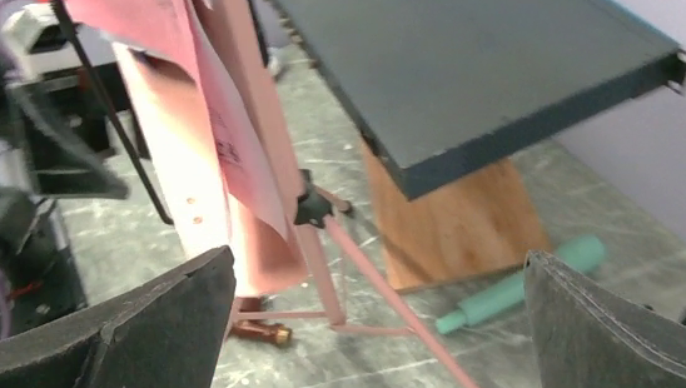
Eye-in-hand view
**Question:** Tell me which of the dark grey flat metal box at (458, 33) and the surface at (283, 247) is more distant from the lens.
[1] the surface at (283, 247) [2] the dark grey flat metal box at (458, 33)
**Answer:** [2] the dark grey flat metal box at (458, 33)

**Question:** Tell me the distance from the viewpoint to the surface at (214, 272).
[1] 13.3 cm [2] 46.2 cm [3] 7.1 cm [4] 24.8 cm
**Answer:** [1] 13.3 cm

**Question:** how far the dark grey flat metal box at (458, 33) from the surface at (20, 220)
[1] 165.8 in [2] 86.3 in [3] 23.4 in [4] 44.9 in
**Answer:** [3] 23.4 in

